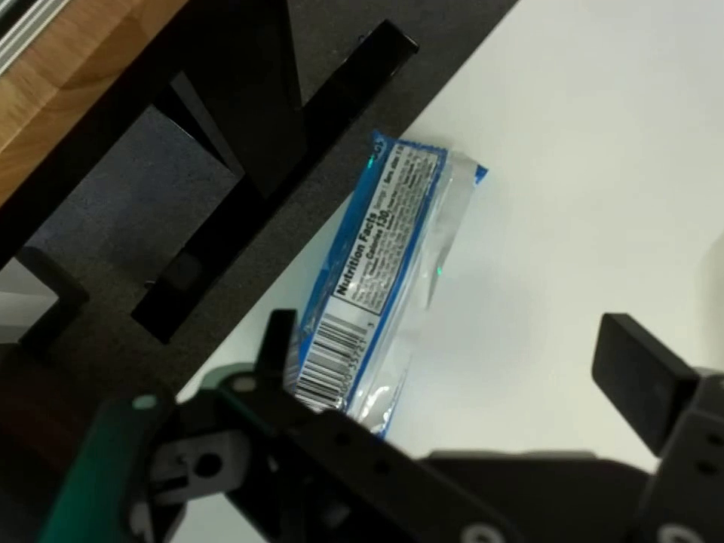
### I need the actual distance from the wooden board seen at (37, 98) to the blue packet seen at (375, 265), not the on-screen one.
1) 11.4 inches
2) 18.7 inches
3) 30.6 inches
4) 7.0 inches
4

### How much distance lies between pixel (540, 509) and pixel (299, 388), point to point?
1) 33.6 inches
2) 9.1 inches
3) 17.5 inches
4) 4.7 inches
4

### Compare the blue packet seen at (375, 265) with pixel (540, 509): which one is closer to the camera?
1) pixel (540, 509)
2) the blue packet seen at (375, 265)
1

